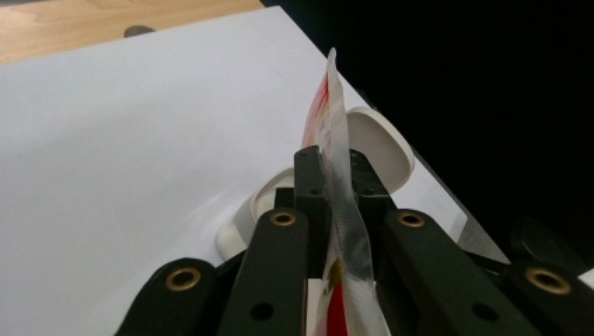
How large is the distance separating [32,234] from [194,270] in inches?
10.10

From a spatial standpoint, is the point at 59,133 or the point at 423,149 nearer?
the point at 59,133

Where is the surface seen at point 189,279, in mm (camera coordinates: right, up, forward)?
(-22, -23, 62)

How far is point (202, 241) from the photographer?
29.6 centimetres

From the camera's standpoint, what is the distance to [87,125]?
11.59 inches

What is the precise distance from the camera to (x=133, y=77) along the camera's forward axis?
34.2cm

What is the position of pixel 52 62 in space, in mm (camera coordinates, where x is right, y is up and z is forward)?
(-249, 108, 308)

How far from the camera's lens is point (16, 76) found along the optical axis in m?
0.285

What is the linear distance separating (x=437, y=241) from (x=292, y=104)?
1.284 ft

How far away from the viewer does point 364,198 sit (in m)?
0.081

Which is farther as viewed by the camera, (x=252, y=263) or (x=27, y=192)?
(x=27, y=192)

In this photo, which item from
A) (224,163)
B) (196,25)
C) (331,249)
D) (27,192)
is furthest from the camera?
(196,25)

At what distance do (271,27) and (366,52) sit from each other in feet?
1.939

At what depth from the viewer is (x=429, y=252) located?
0.205ft

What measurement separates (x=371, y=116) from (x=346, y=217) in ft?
0.514

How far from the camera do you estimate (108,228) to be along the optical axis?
26.3 cm

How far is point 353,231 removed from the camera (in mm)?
79

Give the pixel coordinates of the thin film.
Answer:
[336, 114]
